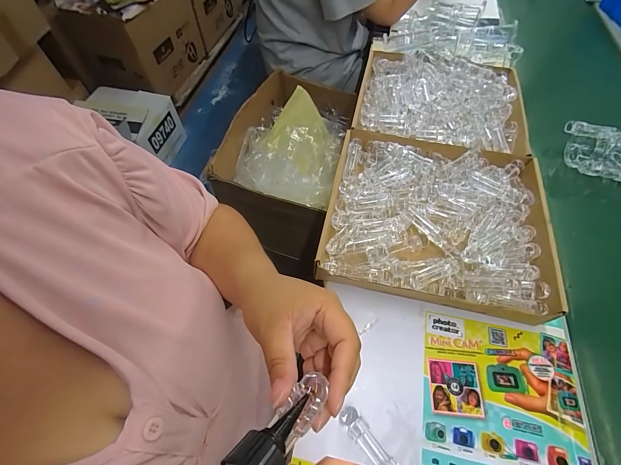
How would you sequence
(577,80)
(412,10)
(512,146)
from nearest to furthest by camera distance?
1. (512,146)
2. (412,10)
3. (577,80)

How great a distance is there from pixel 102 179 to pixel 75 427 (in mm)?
175

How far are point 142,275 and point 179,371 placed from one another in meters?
0.09

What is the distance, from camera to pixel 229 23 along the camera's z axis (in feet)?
6.91

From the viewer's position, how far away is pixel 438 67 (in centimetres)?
62.8

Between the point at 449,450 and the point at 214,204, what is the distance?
401 millimetres

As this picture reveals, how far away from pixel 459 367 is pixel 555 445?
120 millimetres

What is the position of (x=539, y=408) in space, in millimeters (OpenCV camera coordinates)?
(273, 210, 366)

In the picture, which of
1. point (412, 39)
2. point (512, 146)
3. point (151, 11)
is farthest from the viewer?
point (151, 11)

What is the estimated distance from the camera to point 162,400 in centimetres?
24.0

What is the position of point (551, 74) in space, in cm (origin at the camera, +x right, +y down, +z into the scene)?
(91.3, -60.0, 116.0)

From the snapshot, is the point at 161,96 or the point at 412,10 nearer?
the point at 412,10

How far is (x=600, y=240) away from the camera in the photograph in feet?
2.40

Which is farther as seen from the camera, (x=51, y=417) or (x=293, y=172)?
(x=293, y=172)

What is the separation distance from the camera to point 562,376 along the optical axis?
1.254 ft

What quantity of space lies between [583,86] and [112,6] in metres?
1.92

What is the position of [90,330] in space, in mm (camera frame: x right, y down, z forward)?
(-149, 66, 208)

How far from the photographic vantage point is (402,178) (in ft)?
1.60

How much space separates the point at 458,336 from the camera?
0.41 meters

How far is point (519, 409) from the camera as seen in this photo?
0.36 m

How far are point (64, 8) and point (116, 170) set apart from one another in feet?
5.62

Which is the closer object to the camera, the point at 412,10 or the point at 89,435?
the point at 89,435

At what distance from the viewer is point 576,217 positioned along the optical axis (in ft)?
2.47
